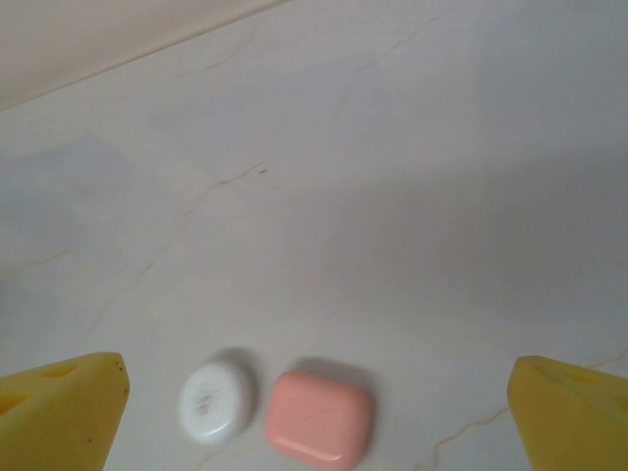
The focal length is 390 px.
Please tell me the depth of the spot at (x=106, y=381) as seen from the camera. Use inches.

Estimated at 3.4 inches.

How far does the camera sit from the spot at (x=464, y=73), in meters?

Somewhere near 0.283 meters.

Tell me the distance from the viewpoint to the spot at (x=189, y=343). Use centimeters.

Roughly 28.0 centimeters.

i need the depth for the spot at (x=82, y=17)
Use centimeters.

The depth is 49.8 centimeters.

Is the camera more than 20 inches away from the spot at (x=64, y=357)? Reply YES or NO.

NO.

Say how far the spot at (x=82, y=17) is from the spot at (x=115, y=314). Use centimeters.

It comes to 41.4 centimeters.

